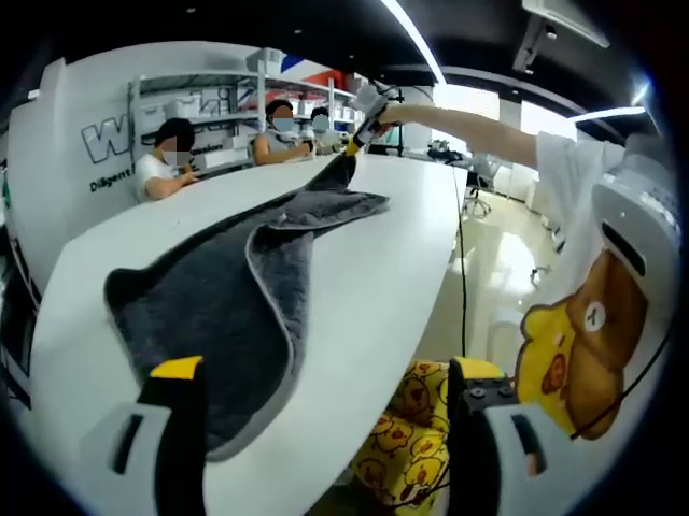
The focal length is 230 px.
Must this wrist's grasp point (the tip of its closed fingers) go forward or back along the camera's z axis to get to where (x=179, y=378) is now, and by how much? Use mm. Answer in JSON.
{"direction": "back", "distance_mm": 52}

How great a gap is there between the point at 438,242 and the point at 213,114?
3554 mm

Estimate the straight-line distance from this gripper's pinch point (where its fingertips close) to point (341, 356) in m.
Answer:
0.08

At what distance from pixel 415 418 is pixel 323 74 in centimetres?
594.5

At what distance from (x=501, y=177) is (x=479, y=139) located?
6.21 meters

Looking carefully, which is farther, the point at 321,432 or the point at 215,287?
the point at 215,287

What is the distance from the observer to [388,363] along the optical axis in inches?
7.25

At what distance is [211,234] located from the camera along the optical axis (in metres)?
0.38

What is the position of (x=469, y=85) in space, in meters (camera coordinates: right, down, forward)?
(3.695, -4.866, 4.115)

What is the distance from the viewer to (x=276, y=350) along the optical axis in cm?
18.5

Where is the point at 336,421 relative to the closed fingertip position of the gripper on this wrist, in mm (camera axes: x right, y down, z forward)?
(1, 71, 13)

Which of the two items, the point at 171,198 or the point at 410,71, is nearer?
the point at 171,198

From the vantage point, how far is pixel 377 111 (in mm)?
456

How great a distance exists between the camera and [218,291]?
0.824 feet

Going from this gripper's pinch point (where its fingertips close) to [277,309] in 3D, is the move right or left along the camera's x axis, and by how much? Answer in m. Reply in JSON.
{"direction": "left", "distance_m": 0.058}

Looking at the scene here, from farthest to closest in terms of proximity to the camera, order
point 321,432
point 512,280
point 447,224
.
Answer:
1. point 512,280
2. point 447,224
3. point 321,432

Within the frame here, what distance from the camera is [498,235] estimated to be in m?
2.52

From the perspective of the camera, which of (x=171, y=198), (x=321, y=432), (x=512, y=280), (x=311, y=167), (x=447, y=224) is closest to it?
(x=321, y=432)

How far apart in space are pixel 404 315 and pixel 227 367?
0.612ft

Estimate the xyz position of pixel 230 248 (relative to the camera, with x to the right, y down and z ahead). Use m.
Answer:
(-0.174, -0.016, 0.341)

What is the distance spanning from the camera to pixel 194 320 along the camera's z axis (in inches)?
8.18

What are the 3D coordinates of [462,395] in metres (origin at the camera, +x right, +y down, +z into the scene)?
(0.051, 0.055, 0.070)

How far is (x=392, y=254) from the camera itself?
351mm

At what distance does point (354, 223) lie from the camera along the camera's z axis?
1.508 feet

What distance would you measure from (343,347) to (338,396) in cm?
5.1

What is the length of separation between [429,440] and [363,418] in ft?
1.01

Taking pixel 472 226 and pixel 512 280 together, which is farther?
pixel 472 226
